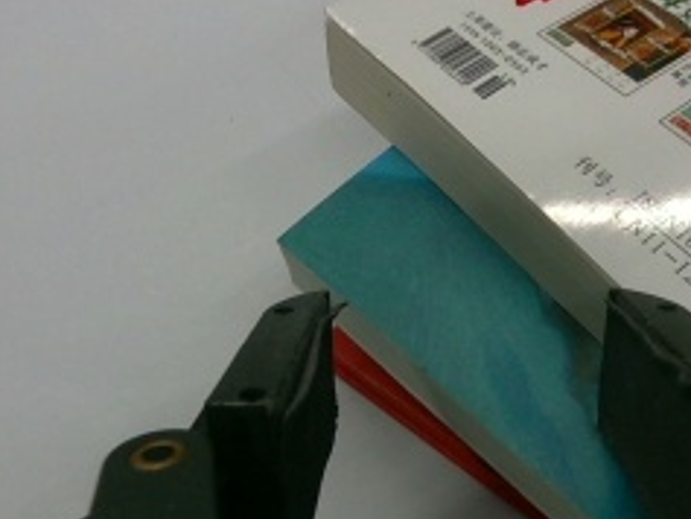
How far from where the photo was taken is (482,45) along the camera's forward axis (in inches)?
4.97

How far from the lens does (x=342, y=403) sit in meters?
0.164

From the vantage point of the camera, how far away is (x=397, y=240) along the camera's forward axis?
0.130 metres

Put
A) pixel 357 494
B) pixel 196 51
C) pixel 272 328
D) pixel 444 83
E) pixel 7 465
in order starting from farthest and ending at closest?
pixel 196 51
pixel 7 465
pixel 357 494
pixel 444 83
pixel 272 328

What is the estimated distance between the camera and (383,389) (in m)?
0.152

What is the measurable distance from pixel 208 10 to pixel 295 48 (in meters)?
0.053

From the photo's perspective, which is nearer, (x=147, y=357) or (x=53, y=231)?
(x=147, y=357)

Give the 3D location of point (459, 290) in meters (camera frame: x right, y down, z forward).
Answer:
(0.021, 0.006, 0.116)

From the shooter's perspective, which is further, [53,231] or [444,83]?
[53,231]

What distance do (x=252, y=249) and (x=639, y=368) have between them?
0.139 m

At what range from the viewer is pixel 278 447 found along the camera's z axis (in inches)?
2.79

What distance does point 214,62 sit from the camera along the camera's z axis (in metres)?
0.258

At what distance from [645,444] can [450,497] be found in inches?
2.99

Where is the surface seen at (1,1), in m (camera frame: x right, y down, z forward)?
(-0.155, -0.117, 0.315)

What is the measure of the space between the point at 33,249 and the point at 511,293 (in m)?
0.171

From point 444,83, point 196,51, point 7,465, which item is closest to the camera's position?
point 444,83

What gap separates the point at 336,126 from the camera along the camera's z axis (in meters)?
0.223

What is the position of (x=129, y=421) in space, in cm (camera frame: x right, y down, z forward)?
(-5.7, 4.3, 17.4)

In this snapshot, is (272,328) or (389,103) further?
(389,103)

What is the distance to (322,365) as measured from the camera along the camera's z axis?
0.089 metres

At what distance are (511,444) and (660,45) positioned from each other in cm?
8.3

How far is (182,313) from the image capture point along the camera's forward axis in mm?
190

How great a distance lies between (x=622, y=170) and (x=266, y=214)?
126 mm
